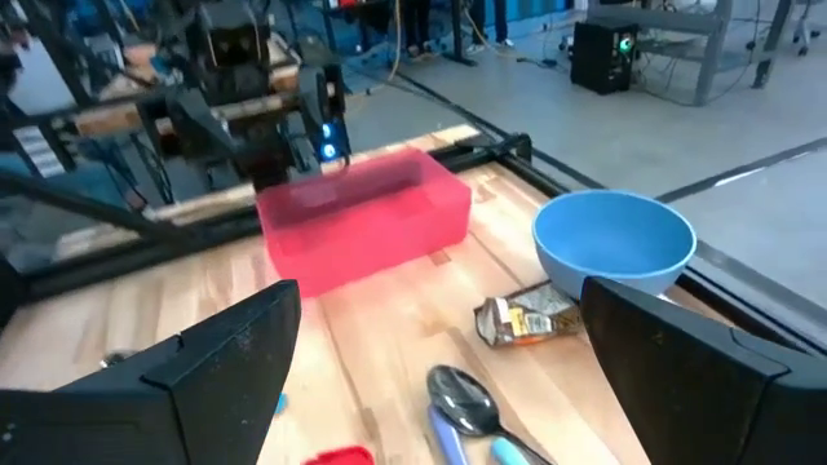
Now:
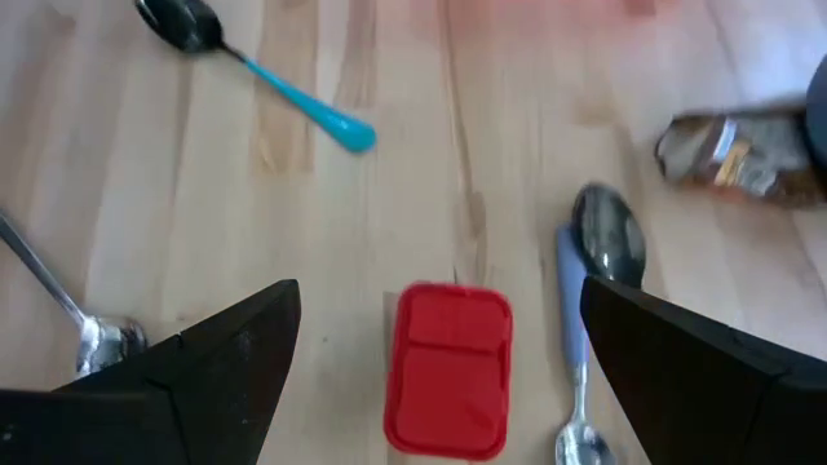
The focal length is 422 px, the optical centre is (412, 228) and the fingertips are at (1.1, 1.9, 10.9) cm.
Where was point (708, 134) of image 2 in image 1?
[492, 309]
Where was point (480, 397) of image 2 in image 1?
out of view
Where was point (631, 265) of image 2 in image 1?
[484, 413]
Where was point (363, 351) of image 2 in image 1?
out of view
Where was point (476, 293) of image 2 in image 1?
[344, 451]
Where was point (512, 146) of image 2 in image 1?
[383, 368]
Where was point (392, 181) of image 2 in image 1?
[303, 426]
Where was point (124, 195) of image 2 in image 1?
out of view
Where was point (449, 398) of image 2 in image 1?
out of view
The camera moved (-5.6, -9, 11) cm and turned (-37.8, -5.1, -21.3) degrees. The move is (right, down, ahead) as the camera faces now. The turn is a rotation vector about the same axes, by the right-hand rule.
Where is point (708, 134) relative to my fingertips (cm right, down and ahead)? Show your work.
Match in image 1: (492, 309)
Lens distortion: small
Corrected for the turn = (492, 309) rotated by (37.8, 5.1, 21.3) degrees = (557, 56)
Shift in x = 557 - 708 = -151 px
Pixels from centre = 557 - 412 = 145 px
Depth = (focal length · move right - pixels from centre · move ahead) / shift = (422 · (-5.6) - 145 · 11) / (-151) = (-2363.2 - 1595) / (-151) = -3958.2 / (-151) = 26.2 cm
Right of the camera ≈ 18.7 cm
Down from the camera ≈ -5.9 cm
From the fingertips = (right, down, depth) - fingertips = (18.7, -5.9, 26.2) - (1.1, 1.9, 10.9) = (17.6, -7.8, 15.3) cm
Would closing now pinch that exact spot? no
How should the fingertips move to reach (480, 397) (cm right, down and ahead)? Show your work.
Match in image 1: out of view, so can't triangulate
Depth ≈ 15.9 cm
Right of the camera = (x - centre x) · depth / focal length = (480 - 412) · 15.9 / 422 = 2.6 cm
Down from the camera = (y - centre y) · depth / focal length = (397 - 228) · 15.9 / 422 = 6.4 cm
From the fingertips = (right, down, depth) - fingertips = (2.6, 6.4, 15.9) - (1.1, 1.9, 10.9) = (1.5, 4.5, 5.0) cm
Would closing now pinch that exact spot? no
